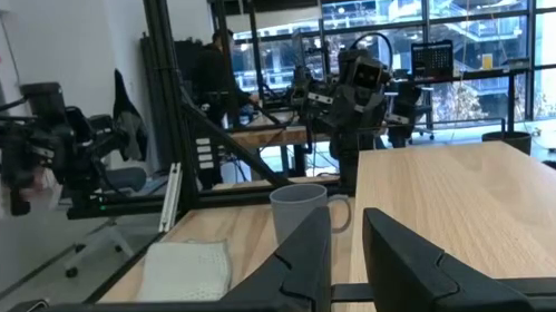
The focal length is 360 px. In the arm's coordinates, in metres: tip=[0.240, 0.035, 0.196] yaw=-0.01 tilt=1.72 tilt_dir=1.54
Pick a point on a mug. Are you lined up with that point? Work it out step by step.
Mug: pixel (293, 204)
Spot straight below the gripper: below the picture
Error right in the picture ≈ -0.060 m
Error up in the picture ≈ 0.381 m
Picture right, in the arm's axes = (cos(yaw), sin(yaw)) = (cos(-0.01), sin(-0.01)) = (1.000, -0.010)
Picture up, in the arm's axes = (-sin(yaw), cos(yaw)) = (0.010, 1.000)
Move = error right × picture right + error up × picture up = -0.060 × (1.000, -0.010) + 0.381 × (0.010, 1.000) = (-0.056, 0.382) m
New position = tip + move = (0.240, 0.035) + (-0.056, 0.382) = (0.184, 0.417) m
Length of the move = √((-0.056)² + 0.382²) = 0.386 m
Lined up (within 0.02 m)? 0.386 ≥ 0.02, so no
